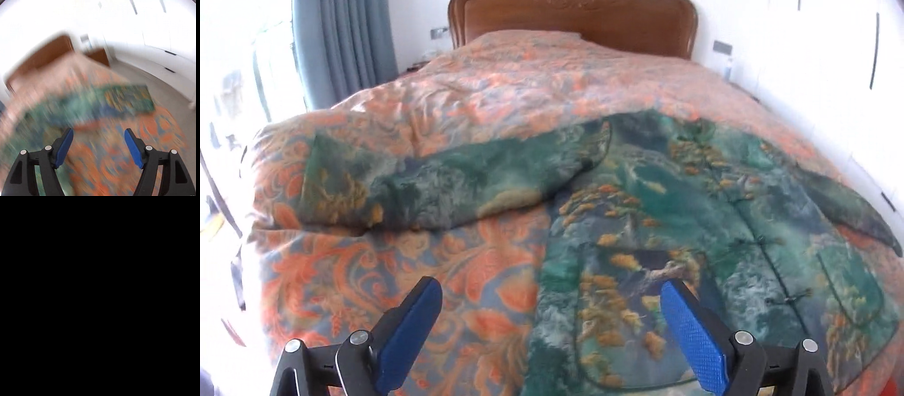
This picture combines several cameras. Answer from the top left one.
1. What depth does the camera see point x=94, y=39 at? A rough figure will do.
~183 centimeters
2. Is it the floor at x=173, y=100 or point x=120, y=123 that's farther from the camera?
The floor at x=173, y=100
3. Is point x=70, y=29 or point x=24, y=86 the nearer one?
Point x=24, y=86
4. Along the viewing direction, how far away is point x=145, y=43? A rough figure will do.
~96 centimeters
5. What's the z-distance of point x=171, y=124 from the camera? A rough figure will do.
~19 centimeters
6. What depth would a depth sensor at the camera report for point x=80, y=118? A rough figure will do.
~30 centimeters
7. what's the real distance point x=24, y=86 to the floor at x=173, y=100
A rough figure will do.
~225 centimeters
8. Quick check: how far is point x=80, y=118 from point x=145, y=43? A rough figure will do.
~124 centimeters
